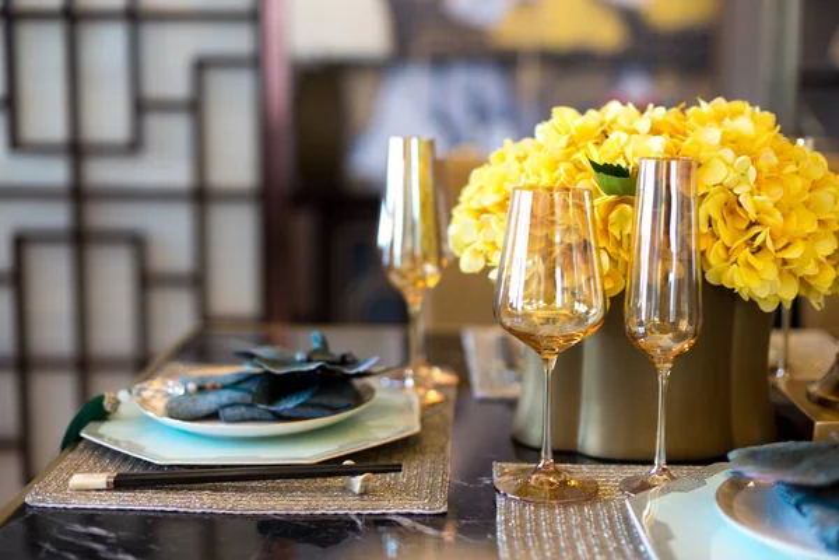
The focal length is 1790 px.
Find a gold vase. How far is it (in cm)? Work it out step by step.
Position in the image: (628, 388)
Opposite edges: (516, 416), (765, 368)
Size in pixels = √((765 - 516)² + (416 - 368)²) = 254 px
Real size ≈ 20.4 cm
Depth = focal length · real size / size in pixels = 1790 · 20.4 / 254 = 143.8 cm
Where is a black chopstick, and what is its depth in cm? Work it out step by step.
Position in the image: (221, 475)
Opposite edges: (70, 483), (400, 466)
Size in pixels = √((400 - 70)² + (483 - 466)²) = 330 px
Real size ≈ 24.5 cm
Depth = focal length · real size / size in pixels = 1790 · 24.5 / 330 = 132.9 cm
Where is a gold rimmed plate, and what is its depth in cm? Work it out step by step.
Position in the image: (174, 385)
Opposite edges: (134, 399), (369, 405)
Size in pixels = √((369 - 134)² + (405 - 399)²) = 235 px
Real size ≈ 19.6 cm
Depth = focal length · real size / size in pixels = 1790 · 19.6 / 235 = 149.3 cm
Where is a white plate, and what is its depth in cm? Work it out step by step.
Position in the image: (257, 450)
Opposite edges: (87, 438), (420, 424)
Size in pixels = √((420 - 87)² + (438 - 424)²) = 333 px
Real size ≈ 26.6 cm
Depth = focal length · real size / size in pixels = 1790 · 26.6 / 333 = 143.0 cm
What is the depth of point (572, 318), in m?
1.287
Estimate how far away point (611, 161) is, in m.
1.411
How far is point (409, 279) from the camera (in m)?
1.647
